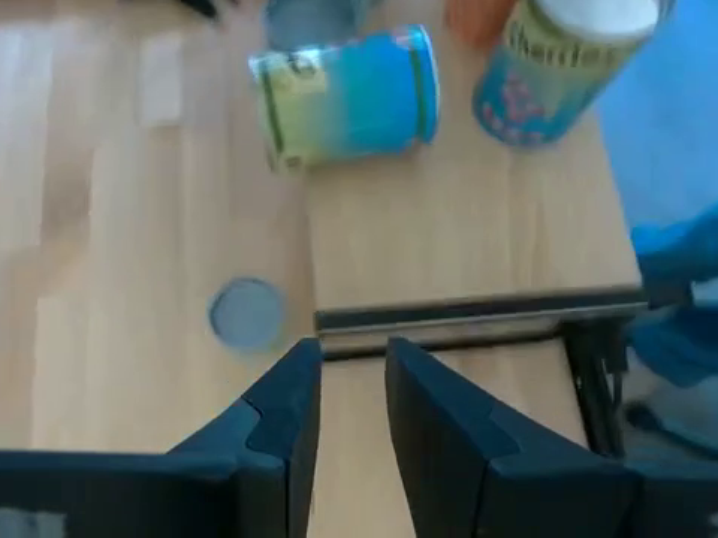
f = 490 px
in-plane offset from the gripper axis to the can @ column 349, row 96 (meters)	right by 0.013 / up by 0.056
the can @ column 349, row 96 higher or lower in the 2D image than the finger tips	higher
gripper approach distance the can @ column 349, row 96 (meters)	0.183
